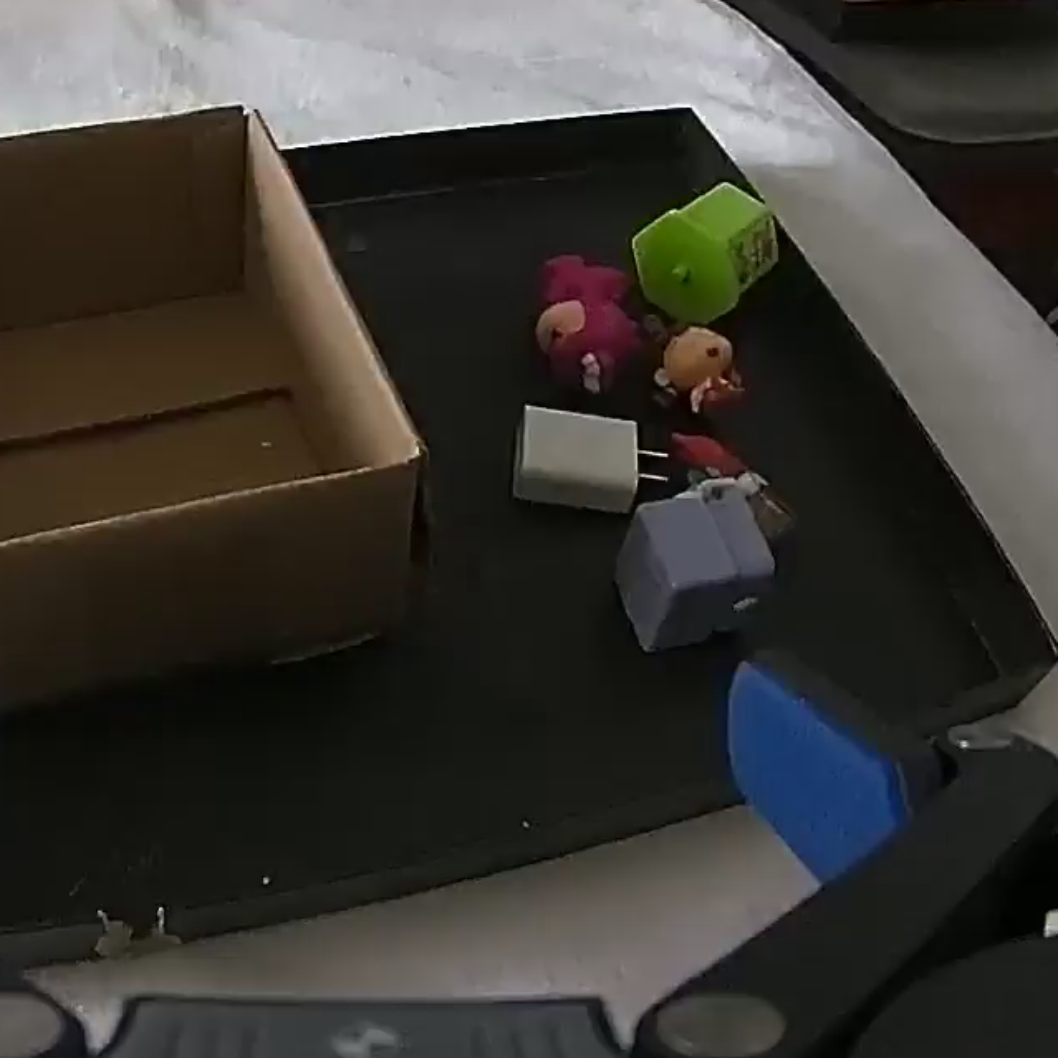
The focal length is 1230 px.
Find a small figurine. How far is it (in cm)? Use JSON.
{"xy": [590, 333], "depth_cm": 48.6}
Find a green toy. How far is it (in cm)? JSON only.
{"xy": [709, 250], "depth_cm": 50.5}
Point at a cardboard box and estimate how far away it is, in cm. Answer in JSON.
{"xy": [158, 452], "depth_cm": 45.9}
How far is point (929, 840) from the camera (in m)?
0.074
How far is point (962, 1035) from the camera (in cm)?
5.4
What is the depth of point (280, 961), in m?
0.330
